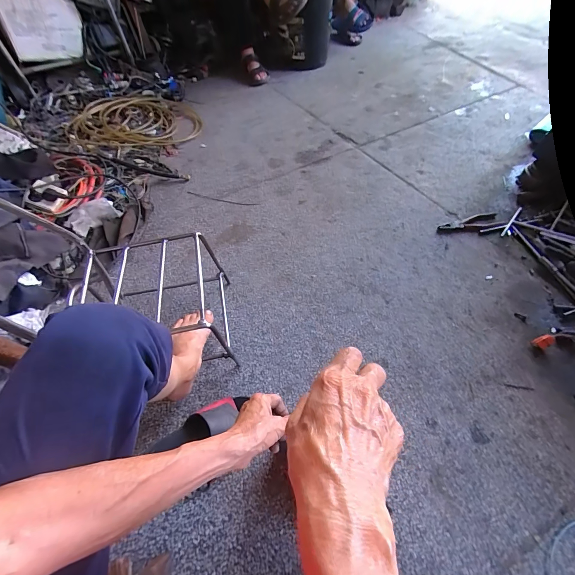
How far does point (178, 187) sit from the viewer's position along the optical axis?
1070mm

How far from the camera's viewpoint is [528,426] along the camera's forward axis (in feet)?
1.944

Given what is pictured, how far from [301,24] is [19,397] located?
180.7 cm

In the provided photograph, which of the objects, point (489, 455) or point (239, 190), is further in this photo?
point (239, 190)

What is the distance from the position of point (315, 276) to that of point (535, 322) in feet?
1.785

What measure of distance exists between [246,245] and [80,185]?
0.577 m

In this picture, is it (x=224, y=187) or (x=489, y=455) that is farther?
(x=224, y=187)

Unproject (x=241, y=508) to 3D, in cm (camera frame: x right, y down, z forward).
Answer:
(-8.2, 39.6, 53.8)

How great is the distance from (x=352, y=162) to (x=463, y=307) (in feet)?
2.170

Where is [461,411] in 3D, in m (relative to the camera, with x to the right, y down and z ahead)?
(0.357, 0.253, 0.614)

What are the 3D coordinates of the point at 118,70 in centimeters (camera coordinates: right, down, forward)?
(-75.9, -97.5, 134.5)

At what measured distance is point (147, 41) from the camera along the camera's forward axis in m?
1.495

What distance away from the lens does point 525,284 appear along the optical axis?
0.786 metres

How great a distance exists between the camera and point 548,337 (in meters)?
0.668

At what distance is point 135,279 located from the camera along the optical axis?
0.847 m

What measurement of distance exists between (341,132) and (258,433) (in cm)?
124.9

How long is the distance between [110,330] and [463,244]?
913 millimetres

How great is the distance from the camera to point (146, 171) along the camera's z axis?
1.068 m

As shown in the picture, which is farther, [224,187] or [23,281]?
[224,187]

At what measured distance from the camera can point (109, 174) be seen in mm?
1005

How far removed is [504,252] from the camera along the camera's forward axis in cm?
84.7

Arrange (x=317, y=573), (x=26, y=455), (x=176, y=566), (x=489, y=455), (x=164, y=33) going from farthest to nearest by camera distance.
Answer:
(x=164, y=33)
(x=489, y=455)
(x=176, y=566)
(x=26, y=455)
(x=317, y=573)

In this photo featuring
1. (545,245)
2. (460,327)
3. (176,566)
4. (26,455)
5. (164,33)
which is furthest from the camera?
(164,33)
